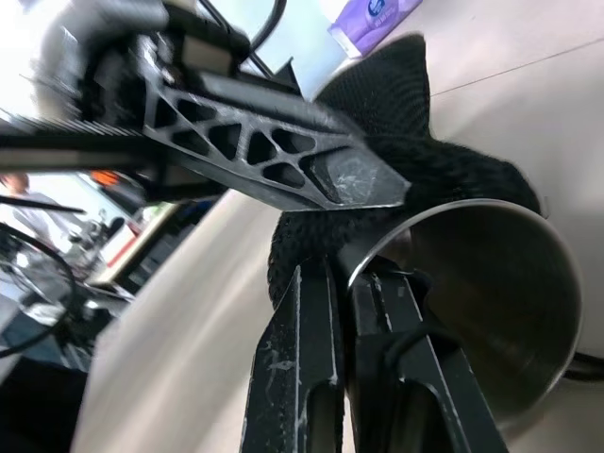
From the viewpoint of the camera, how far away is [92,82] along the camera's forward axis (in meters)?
0.109

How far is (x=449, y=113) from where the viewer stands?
24.2cm

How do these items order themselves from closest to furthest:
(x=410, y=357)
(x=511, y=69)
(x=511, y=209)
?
(x=410, y=357) < (x=511, y=209) < (x=511, y=69)

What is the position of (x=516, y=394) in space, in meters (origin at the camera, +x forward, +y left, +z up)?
(0.093, -0.055, -0.043)

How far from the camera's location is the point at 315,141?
0.084 m

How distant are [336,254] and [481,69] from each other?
0.761 ft

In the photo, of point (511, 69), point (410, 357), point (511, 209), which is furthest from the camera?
point (511, 69)

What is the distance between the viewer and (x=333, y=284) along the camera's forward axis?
0.241 ft

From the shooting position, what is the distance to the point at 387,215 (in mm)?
78

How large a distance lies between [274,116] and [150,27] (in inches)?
1.90

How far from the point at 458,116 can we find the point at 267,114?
0.611 feet

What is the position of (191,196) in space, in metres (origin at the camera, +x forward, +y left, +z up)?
(0.120, 0.036, 0.010)

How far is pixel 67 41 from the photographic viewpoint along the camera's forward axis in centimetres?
10.7

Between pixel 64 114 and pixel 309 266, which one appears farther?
pixel 64 114

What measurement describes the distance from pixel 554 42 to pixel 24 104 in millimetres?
259

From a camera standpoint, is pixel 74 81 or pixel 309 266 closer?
pixel 309 266

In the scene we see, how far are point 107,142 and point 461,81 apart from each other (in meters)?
0.244

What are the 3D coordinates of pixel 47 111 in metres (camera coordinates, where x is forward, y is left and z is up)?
(0.117, 0.081, 0.037)

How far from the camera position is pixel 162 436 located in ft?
0.807

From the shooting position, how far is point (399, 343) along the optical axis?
61 millimetres

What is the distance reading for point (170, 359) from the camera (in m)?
0.333

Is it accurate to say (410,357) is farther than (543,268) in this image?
No
